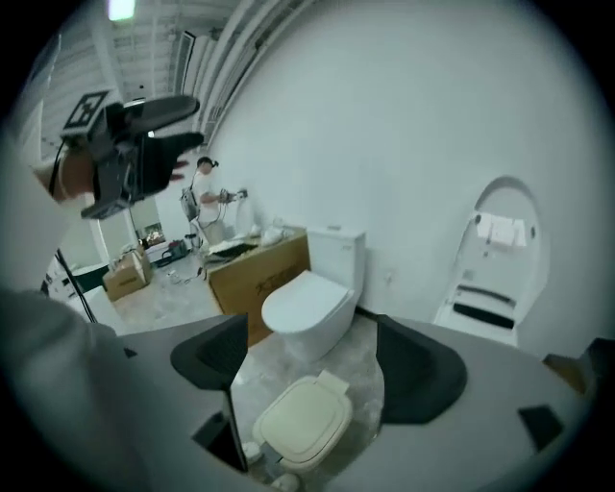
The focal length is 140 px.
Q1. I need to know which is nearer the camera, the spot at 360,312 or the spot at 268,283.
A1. the spot at 268,283

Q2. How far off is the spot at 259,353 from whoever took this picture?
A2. 82.2 cm

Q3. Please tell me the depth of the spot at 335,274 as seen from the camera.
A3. 83.5 cm

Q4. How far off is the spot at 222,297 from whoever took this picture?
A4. 70.6 cm

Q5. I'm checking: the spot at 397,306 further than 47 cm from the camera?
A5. yes

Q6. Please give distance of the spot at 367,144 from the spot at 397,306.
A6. 98.4 cm

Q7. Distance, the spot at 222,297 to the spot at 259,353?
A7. 47.8 cm

